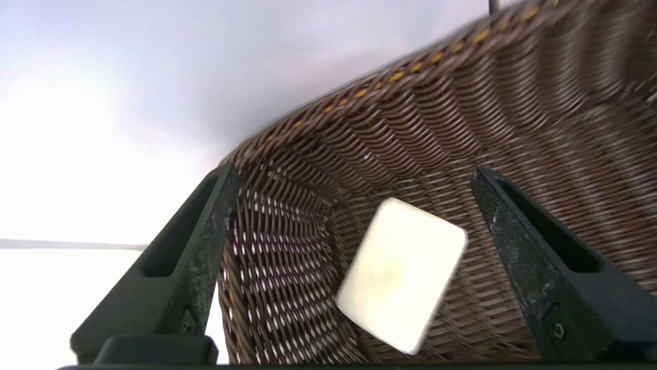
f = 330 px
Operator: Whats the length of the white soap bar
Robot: 85 mm
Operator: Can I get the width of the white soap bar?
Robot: 59 mm
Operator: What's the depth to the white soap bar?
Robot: 207 mm
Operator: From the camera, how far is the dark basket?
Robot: 197 mm
